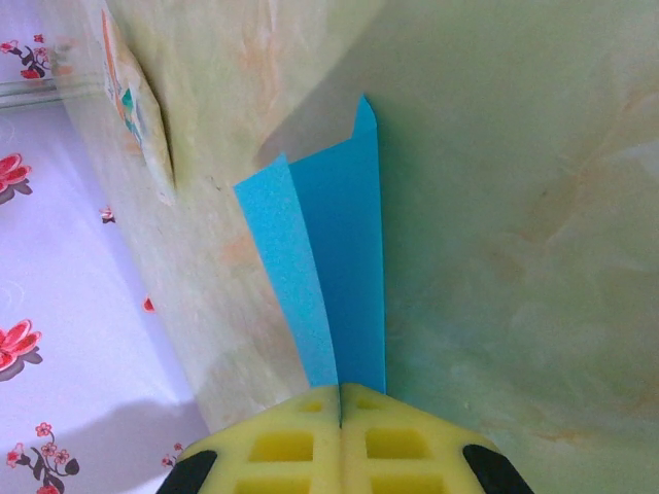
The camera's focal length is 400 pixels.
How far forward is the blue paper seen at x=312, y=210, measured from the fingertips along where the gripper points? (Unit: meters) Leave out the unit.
0.031
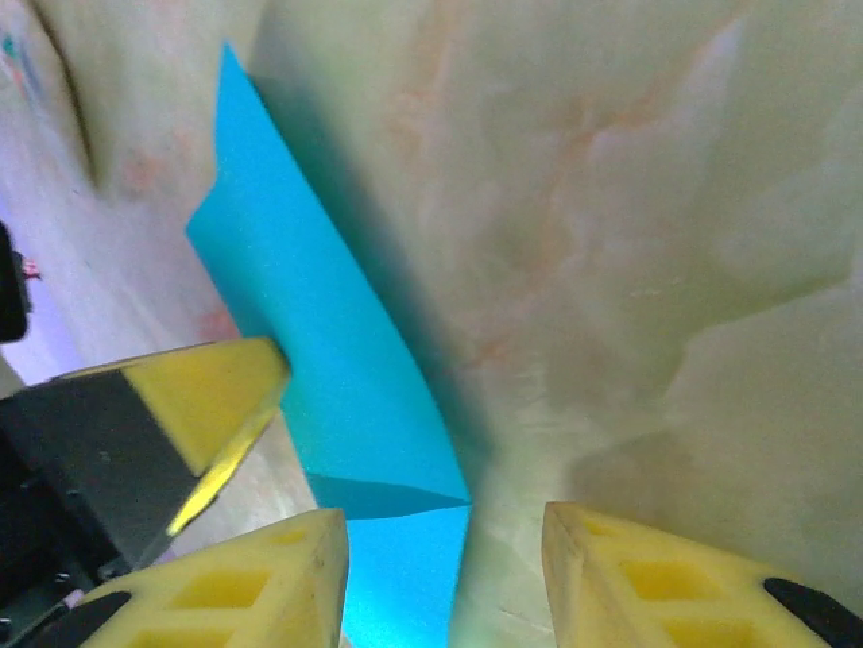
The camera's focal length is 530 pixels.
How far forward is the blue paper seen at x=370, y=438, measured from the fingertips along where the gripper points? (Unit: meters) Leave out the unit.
0.039
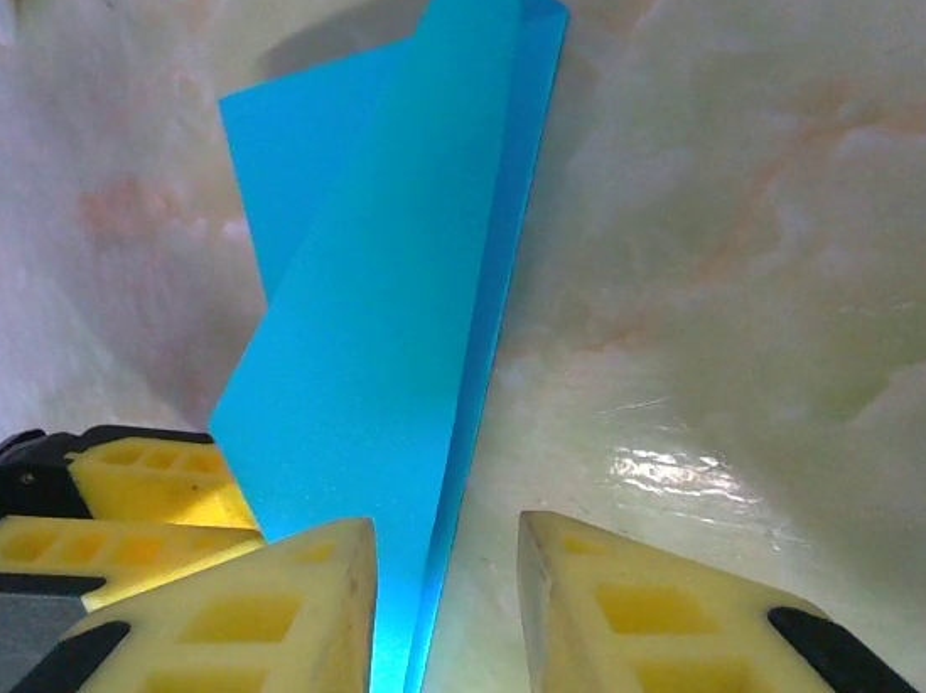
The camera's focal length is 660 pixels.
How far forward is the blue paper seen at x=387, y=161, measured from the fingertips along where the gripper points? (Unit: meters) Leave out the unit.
0.031
